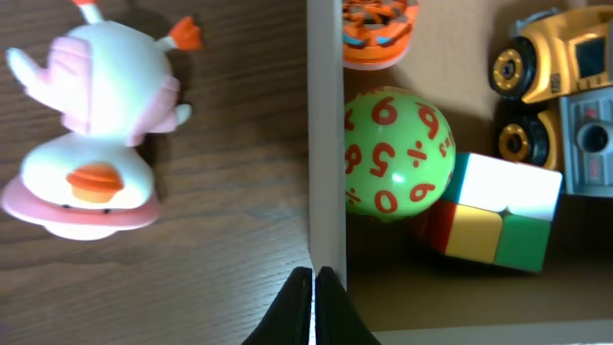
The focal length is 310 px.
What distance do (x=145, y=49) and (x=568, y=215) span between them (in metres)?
0.258

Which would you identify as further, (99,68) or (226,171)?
(226,171)

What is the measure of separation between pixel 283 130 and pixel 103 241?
4.94 inches

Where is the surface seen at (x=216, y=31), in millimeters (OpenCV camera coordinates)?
(-55, -85, 185)

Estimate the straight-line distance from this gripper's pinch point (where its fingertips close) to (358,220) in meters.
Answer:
0.098

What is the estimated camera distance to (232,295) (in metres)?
0.190

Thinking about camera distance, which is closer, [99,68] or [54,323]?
[99,68]

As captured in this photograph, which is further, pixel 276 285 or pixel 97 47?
pixel 276 285

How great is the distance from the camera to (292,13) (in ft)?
0.617

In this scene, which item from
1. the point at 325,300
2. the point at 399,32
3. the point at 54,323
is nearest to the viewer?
the point at 325,300

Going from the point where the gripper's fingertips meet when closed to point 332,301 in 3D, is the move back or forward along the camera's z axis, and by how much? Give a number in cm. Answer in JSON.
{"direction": "back", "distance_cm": 2.4}

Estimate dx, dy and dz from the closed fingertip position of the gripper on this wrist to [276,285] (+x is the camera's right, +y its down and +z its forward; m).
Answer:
(-0.019, 0.035, 0.097)

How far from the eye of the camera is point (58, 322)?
0.598ft

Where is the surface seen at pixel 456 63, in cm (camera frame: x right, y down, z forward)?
(9.0, -6.7, 18.9)

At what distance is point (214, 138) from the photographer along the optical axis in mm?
186

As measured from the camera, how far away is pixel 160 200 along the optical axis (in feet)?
0.607

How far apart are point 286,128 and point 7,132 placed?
0.160m

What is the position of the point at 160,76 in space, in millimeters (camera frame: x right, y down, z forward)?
(-71, -46, 147)

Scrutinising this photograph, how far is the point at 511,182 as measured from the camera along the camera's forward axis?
145mm

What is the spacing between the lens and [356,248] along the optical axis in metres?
0.188

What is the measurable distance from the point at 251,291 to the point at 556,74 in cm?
19.8

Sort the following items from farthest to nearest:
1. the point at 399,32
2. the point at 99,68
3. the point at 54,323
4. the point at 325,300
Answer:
the point at 54,323 > the point at 399,32 > the point at 99,68 > the point at 325,300

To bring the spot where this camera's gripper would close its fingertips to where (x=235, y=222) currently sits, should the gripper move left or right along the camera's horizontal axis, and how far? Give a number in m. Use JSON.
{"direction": "left", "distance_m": 0.044}

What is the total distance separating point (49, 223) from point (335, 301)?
138 mm

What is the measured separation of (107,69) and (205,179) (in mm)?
76

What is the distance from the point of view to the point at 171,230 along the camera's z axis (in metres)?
0.186

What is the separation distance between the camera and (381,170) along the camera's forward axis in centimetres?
12.9
